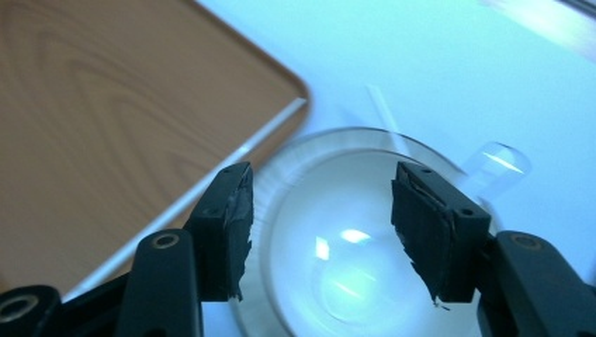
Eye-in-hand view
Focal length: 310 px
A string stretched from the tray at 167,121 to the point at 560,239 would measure 32.7 centimetres.
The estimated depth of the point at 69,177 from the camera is 23.3 centimetres.
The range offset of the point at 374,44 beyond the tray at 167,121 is 4.8 centimetres.
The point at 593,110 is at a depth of 28.2 centimetres.
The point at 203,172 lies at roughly 24.0 centimetres from the camera.
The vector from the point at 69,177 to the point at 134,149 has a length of 5.1 centimetres.
